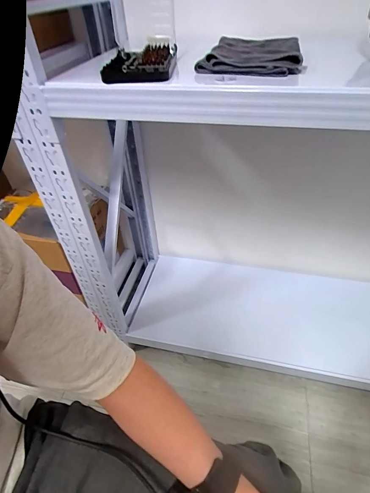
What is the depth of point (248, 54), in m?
0.483
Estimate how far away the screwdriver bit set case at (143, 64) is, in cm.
49.9
